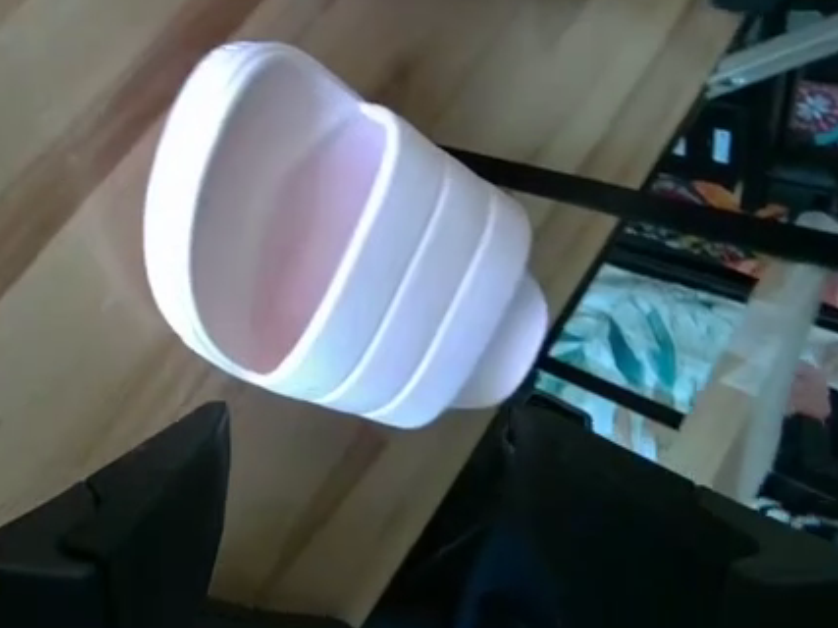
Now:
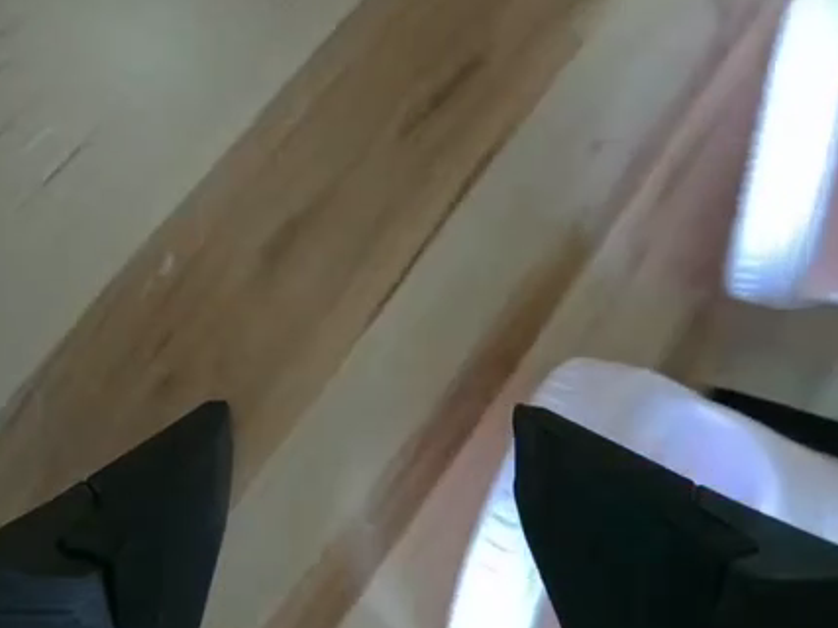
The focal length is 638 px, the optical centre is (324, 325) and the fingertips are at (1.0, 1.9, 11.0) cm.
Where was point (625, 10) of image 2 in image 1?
out of view
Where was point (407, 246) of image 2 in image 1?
out of view
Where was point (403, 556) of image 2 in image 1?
[110, 191]
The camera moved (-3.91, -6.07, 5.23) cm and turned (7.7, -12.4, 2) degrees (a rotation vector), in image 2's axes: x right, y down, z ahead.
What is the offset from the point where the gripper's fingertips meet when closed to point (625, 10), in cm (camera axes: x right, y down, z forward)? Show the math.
In image 1: out of view, so can't triangulate
Depth ≈ 14.0 cm
Right of the camera = (x − centre x) × depth / focal length = (625 − 324) × 14.0 / 638 = 6.6 cm
Down from the camera = (y − centre y) × depth / focal length = (10 − 325) × 14.0 / 638 = -6.9 cm
Offset = (right, down, depth) − fingertips = (6.6, -6.9, 14.0) − (1.0, 1.9, 11.0) = (5.6, -8.8, 3.0) cm
Between the fingers? no
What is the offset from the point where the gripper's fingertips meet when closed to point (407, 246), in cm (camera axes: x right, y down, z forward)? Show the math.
In image 1: out of view, so can't triangulate
Depth ≈ 11.9 cm
Right of the camera = (x − centre x) × depth / focal length = (407 − 324) × 11.9 / 638 = 1.5 cm
Down from the camera = (y − centre y) × depth / focal length = (246 − 325) × 11.9 / 638 = -1.5 cm
Offset = (right, down, depth) − fingertips = (1.5, -1.5, 11.9) − (1.0, 1.9, 11.0) = (0.5, -3.4, 0.9) cm
Between the fingers? no
